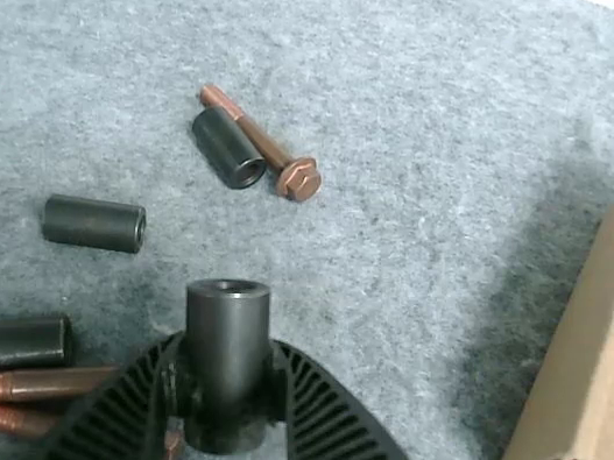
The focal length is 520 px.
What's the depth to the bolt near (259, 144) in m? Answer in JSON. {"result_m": 0.219}
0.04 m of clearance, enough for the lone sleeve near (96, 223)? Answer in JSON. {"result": true}
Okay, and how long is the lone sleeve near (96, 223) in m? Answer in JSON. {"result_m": 0.035}
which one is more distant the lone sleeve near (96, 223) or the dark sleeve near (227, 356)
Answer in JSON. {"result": "lone sleeve"}
